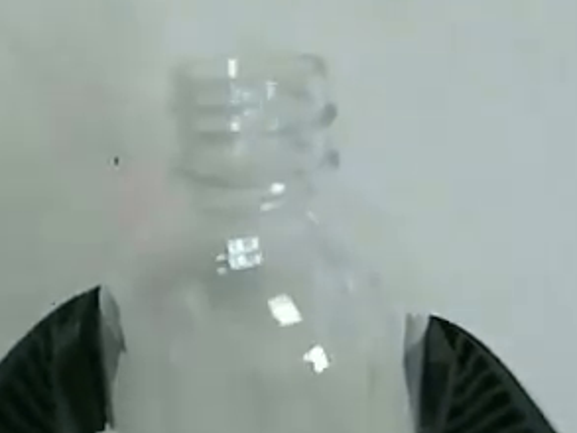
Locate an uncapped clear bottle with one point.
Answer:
(262, 304)

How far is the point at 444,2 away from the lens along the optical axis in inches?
6.13

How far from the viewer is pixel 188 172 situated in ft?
0.517

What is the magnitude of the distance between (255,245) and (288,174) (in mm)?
14

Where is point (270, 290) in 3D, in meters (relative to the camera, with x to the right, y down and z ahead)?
(-0.003, 0.013, 0.156)

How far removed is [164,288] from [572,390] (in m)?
0.082

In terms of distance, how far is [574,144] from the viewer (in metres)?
0.161

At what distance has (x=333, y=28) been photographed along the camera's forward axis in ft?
0.512

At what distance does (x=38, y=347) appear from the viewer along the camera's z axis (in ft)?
0.403

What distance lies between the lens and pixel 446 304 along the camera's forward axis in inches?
6.58

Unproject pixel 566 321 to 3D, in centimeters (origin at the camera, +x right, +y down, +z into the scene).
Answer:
(5.3, 2.0, 17.0)

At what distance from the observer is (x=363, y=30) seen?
6.16 inches

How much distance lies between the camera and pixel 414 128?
16.0 cm

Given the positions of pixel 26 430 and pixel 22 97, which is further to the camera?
pixel 22 97

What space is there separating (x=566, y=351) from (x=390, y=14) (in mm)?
72

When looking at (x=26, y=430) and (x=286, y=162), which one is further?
(x=286, y=162)
